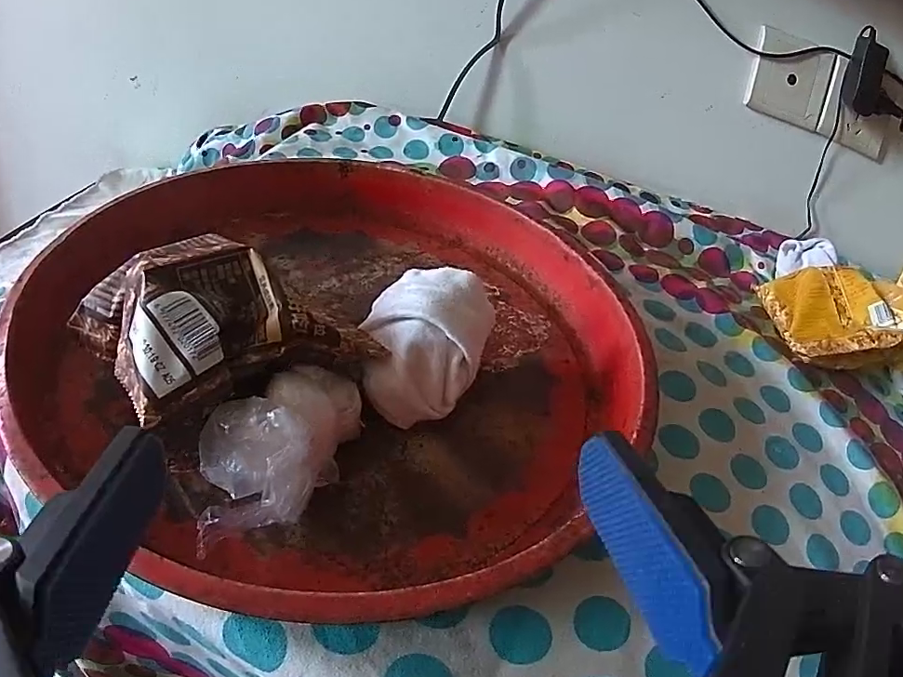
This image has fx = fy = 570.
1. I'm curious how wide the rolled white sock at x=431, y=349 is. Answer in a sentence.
I'd put it at 2.2 inches.
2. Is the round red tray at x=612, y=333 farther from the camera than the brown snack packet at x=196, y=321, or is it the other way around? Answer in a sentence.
The round red tray sits farther back.
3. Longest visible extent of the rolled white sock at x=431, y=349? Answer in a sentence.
That's around 3.2 inches.
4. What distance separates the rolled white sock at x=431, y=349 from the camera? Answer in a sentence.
It's roughly 9.6 inches from the lens.
